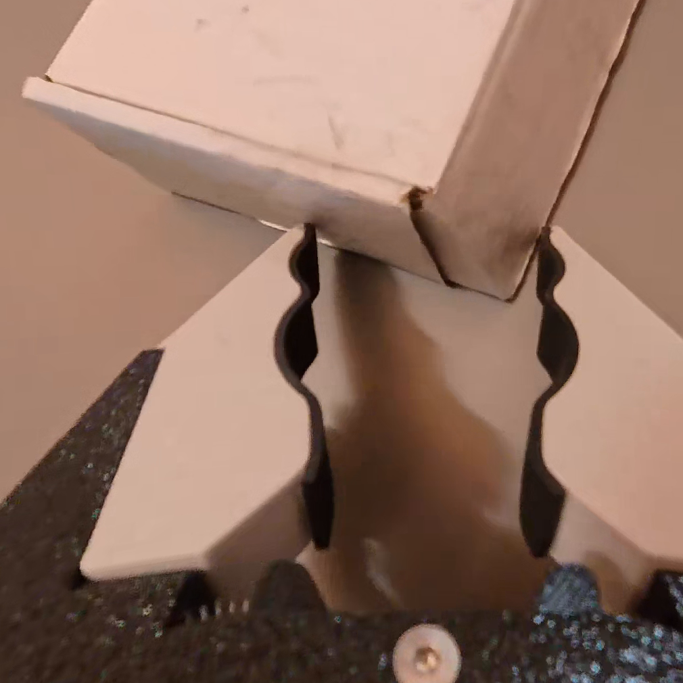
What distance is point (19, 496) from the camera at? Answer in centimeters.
It's 7.9 cm away.
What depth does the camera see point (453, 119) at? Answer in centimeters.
Depth: 10.4 cm.
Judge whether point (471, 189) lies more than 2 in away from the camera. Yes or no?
Yes.
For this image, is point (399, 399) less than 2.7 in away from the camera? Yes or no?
No.
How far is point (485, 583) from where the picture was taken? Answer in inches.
Looks like 5.3 in.
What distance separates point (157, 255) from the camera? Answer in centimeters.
Depth: 18.7 cm.
